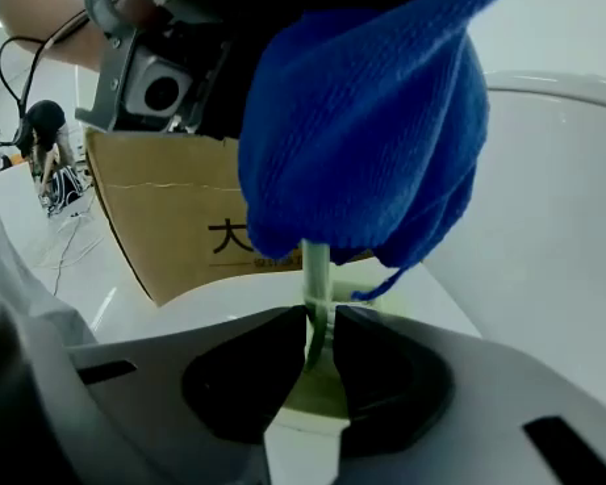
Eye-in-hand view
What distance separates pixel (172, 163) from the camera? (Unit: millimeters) Measured from the camera, pixel (172, 163) is 285 millimeters away.
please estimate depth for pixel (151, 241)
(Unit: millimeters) Measured from the camera, pixel (151, 241) is 362 millimeters away.
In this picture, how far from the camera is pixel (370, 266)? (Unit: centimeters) The estimated depth of pixel (370, 266) from the camera is 29.8 centimeters.
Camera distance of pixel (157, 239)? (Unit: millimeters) Pixel (157, 239) is at a depth of 362 millimeters.
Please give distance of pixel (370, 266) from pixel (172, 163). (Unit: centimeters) The Euclidean distance from pixel (370, 266) to pixel (172, 163) measures 36.4 centimeters.
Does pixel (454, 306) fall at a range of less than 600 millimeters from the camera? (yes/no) yes
